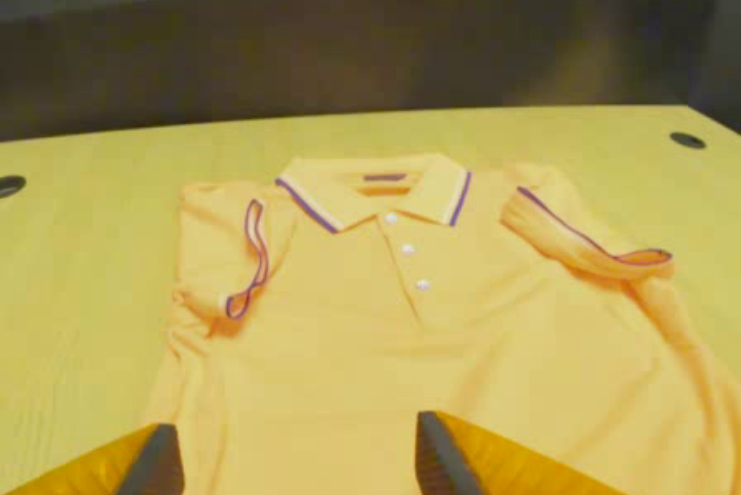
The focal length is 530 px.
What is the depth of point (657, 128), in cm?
62.2
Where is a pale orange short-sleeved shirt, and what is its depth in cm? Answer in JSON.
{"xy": [397, 282], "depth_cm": 37.2}
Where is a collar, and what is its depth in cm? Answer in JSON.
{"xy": [325, 182], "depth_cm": 49.2}
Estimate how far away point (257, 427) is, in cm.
26.1
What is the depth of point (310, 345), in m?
0.32
